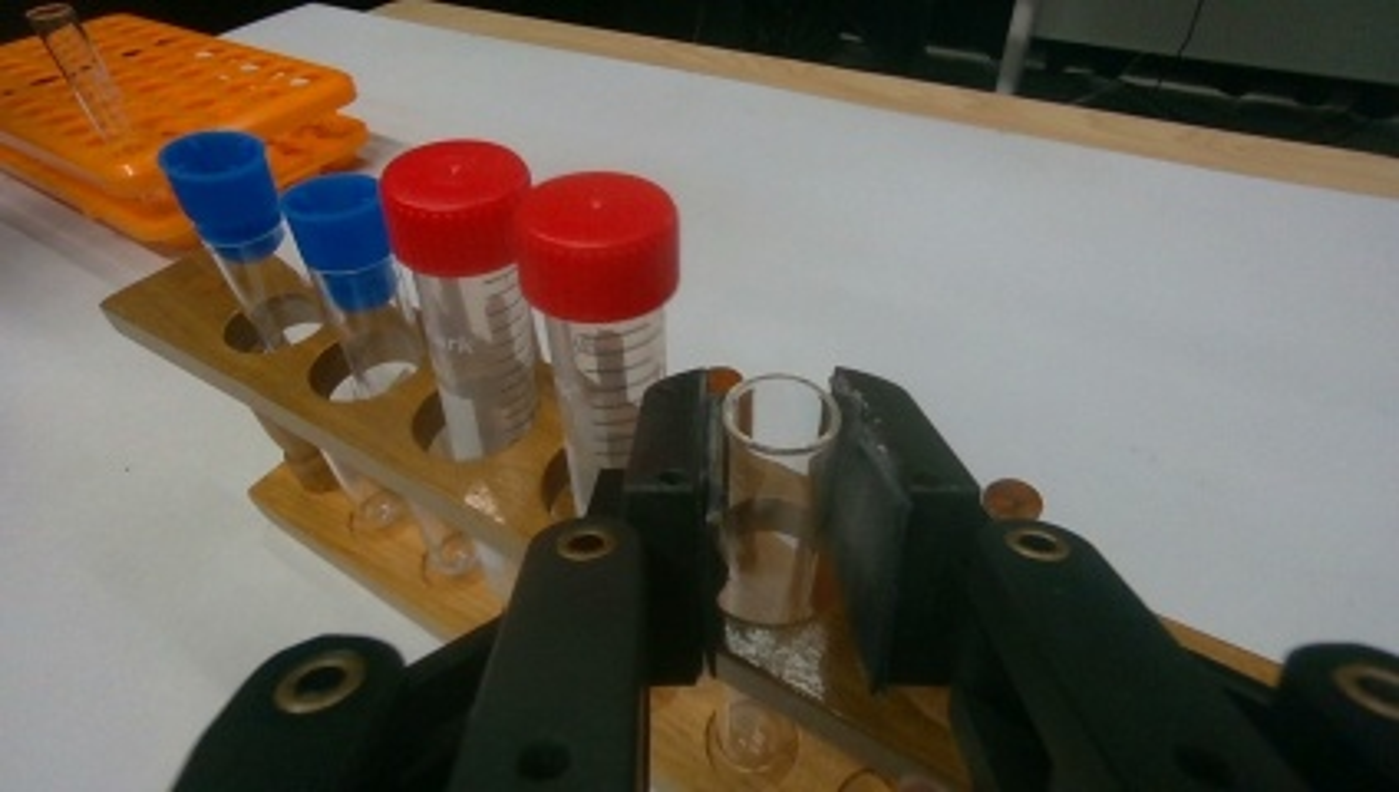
Q: Looking through the camera, how would the test tube located at (453, 186) have to move, left/right, up/down and forward/back, to end up at the red cap located at (595, 219)?
A: Right by 20mm; down by 7mm; back by 10mm
Q: From this view, does the red cap located at (595, 219) appear narrower than 30mm?
A: Yep
